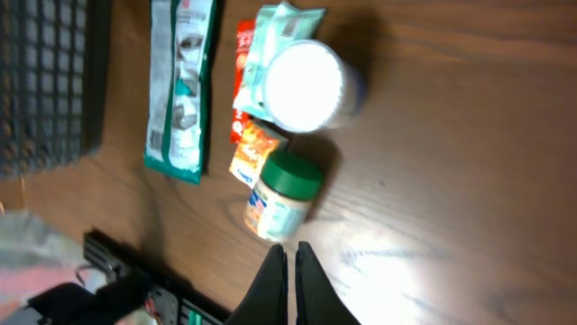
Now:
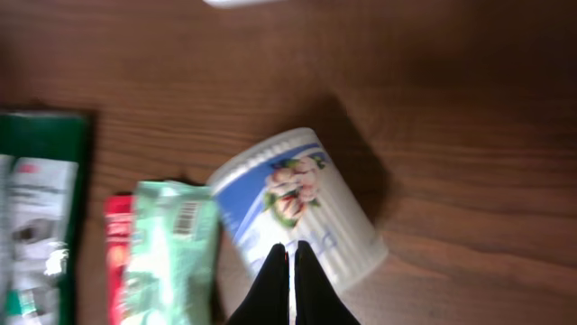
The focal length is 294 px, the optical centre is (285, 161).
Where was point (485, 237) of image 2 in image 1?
[515, 31]
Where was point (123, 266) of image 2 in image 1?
[244, 67]
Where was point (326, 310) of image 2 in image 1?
on the gripper
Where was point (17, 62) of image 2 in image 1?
out of view
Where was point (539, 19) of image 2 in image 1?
out of view
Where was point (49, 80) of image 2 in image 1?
out of view
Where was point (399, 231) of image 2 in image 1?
[445, 31]
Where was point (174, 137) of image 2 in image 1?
out of view
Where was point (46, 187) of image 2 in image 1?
[197, 13]
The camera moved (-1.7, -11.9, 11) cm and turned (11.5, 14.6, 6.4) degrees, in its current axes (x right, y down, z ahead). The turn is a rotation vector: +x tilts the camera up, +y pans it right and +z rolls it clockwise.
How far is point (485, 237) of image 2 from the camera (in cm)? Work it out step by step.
Same point in image 1: (515, 31)
Lens distortion: small
Corrected for the turn = (515, 31) rotated by (-11.5, -14.6, -6.4) degrees = (393, 93)
Shift in y = 93 - 237 = -144 px
Pixels from centre = 93 - 161 = -68 px
Depth = (focal length · move down - pixels from centre · move ahead) / shift = (294 · (-11.9) - (-68) · 11) / (-144) = (-3498.6 - (-748)) / (-144) = -2750.6 / (-144) = 19.1 cm
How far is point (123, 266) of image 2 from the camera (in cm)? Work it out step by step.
Same point in image 1: (244, 67)
Lens distortion: small
Corrected for the turn = (244, 67) rotated by (-11.5, -14.6, -6.4) degrees = (159, 134)
Shift in y = 134 - 266 = -132 px
Pixels from centre = 134 - 161 = -27 px
Depth = (focal length · move down - pixels from centre · move ahead) / shift = (294 · (-11.9) - (-27) · 11) / (-132) = (-3498.6 - (-297)) / (-132) = -3201.6 / (-132) = 24.3 cm
